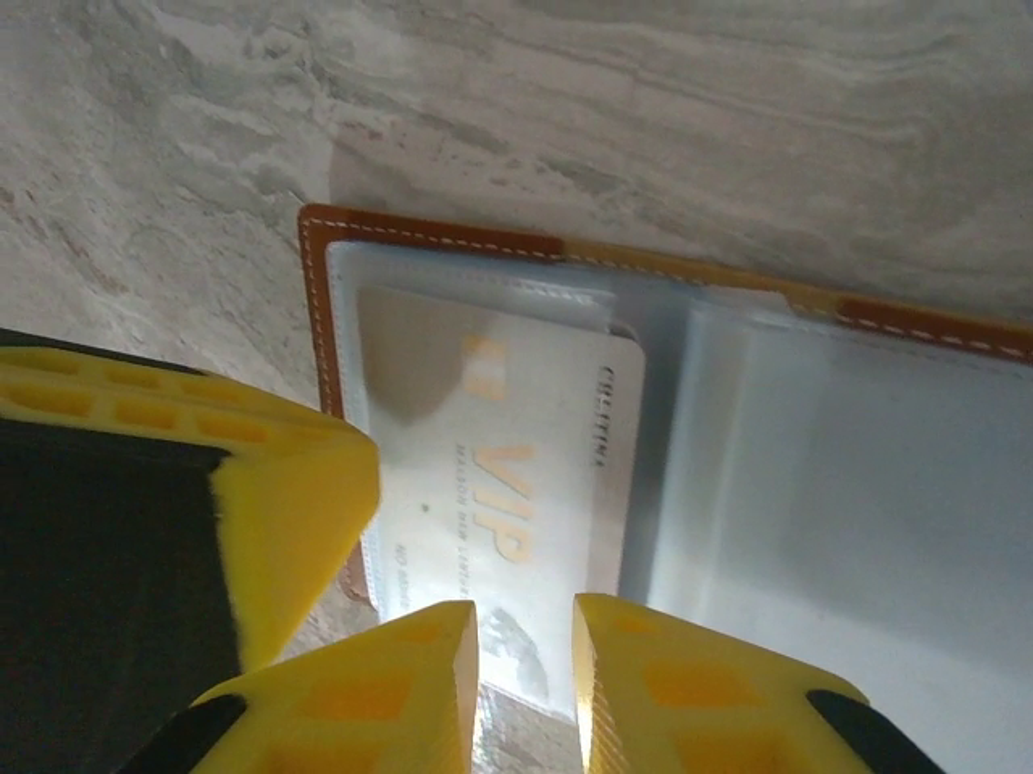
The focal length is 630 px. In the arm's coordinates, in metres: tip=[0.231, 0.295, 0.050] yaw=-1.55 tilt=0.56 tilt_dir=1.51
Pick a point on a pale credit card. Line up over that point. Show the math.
Pale credit card: at (501, 468)
Where the gripper would land: (607, 527)
Error right in the image ~ -0.022 m
Error up in the image ~ 0.007 m
Image right, in the arm's axes = (cos(yaw), sin(yaw)) = (cos(-1.55), sin(-1.55)) = (0.021, -1.000)
Image up, in the arm's axes = (-sin(yaw), cos(yaw)) = (1.000, 0.021)
Move = error right * image right + error up * image up = -0.022 * (0.021, -1.000) + 0.007 * (1.000, 0.021) = (0.007, 0.022) m
New position = tip + move = (0.231, 0.295) + (0.007, 0.022) = (0.238, 0.317) m
Length of the move = sqrt(0.007**2 + 0.022**2) = 0.023 m
Lined up to begin with (within 0.02 m)? 0.023 >= 0.02, so no
